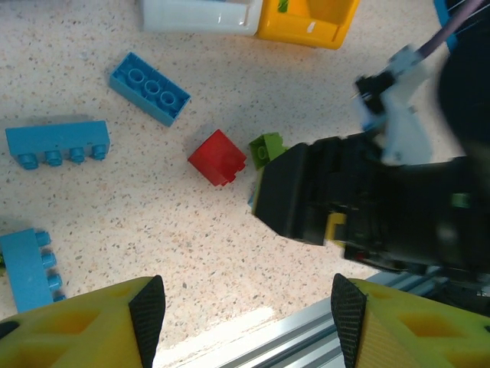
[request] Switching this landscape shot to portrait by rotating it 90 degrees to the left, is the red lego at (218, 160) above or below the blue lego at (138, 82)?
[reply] Above
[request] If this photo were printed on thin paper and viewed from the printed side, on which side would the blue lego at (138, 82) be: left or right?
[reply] Left
